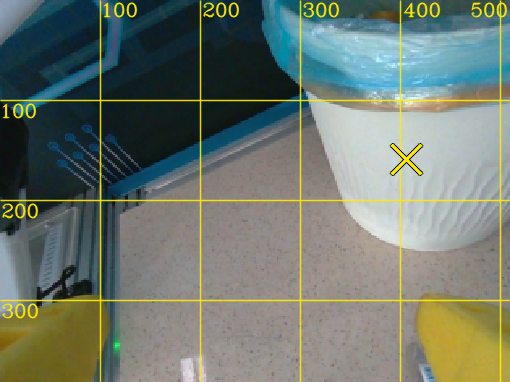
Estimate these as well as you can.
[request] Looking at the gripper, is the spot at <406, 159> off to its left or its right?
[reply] right
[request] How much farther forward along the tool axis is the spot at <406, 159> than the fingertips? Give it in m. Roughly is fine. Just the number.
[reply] 0.15
